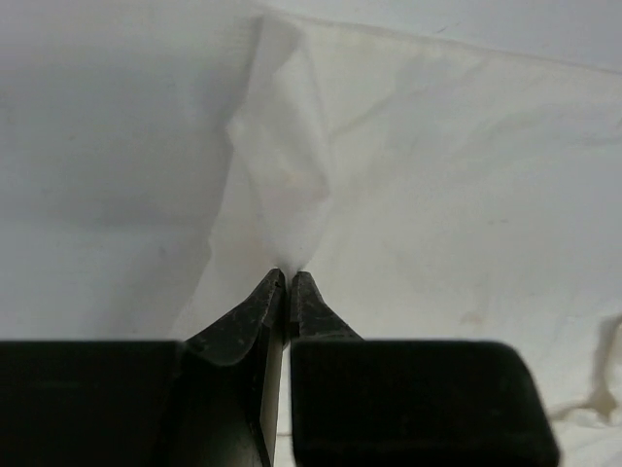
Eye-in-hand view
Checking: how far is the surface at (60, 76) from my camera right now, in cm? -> 17.1cm.
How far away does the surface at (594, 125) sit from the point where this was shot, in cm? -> 22.4cm.
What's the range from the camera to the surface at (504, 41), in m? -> 0.199m.
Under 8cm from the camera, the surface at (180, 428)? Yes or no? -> Yes.
